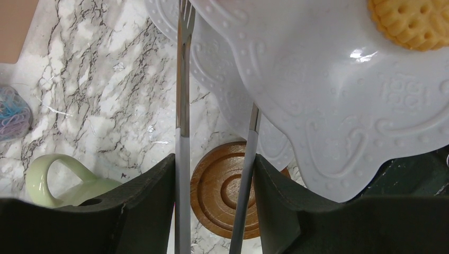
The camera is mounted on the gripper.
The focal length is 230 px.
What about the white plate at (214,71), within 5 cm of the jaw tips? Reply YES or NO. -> NO.
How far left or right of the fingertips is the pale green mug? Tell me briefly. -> Probably 12.2 cm to the left.
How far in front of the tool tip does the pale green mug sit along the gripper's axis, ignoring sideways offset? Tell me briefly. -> About 2.2 cm, forward only.
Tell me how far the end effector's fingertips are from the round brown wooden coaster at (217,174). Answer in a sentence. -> I'd put it at 9.5 cm.
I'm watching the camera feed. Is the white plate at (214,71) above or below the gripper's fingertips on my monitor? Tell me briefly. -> In the image, the white plate at (214,71) is above the gripper's fingertips.
